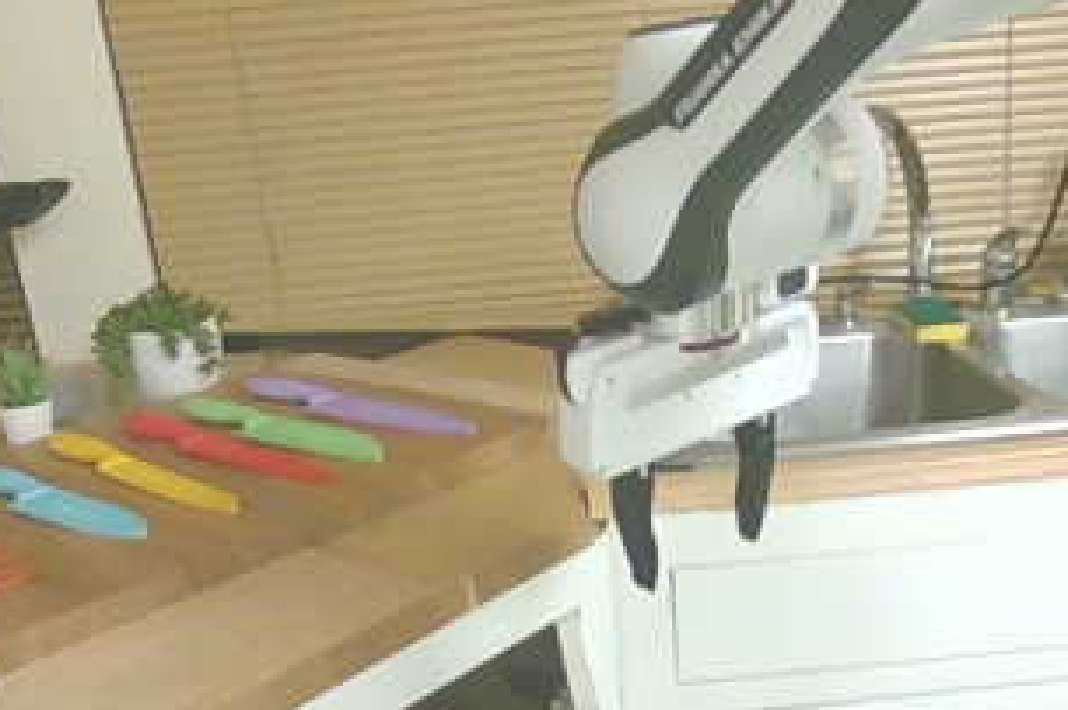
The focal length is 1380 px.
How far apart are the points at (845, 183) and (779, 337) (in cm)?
19.0
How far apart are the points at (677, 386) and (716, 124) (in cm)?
24.7
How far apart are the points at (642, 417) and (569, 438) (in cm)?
4.7
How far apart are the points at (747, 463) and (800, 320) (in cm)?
10.3
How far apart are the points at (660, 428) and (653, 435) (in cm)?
0.7
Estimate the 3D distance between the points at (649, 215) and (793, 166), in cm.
8.5
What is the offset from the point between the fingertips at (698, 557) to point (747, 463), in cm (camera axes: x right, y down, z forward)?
3.3, -6.4, -1.0
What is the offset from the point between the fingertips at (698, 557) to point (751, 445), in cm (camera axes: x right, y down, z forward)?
3.4, -7.6, -1.9
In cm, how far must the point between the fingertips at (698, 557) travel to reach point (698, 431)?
10.5
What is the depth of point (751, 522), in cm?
95.3
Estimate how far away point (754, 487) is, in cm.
94.0
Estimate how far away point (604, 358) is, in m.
0.81
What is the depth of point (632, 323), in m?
0.83
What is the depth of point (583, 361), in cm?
81.9
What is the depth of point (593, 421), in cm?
82.1
